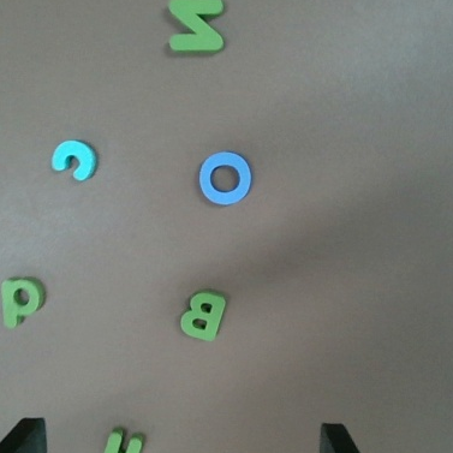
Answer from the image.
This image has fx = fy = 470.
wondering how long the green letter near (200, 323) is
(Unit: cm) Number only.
3.2

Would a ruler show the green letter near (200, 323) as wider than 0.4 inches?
yes

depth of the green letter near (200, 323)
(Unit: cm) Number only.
31.7

